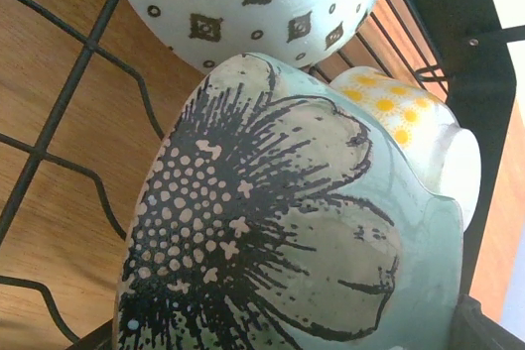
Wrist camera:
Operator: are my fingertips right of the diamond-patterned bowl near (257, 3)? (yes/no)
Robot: Yes.
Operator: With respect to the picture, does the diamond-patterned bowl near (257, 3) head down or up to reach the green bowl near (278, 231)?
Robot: Down.
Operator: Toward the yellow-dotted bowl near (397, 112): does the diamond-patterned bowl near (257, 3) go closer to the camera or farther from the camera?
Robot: Farther.
